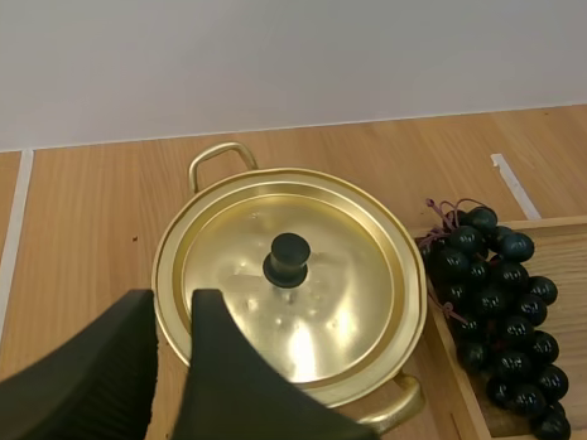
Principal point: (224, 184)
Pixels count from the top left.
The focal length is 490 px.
Input: Output the position of the lid relative to the camera: x, y, z in cm, axes x right, y up, z backward.
Output: (5.7, -5.2, -31.2)
Input: Using a camera-centered coordinate system with x right, y up, z backward, where is the black knob, in cm?
Output: (3.5, -4.7, -28.7)
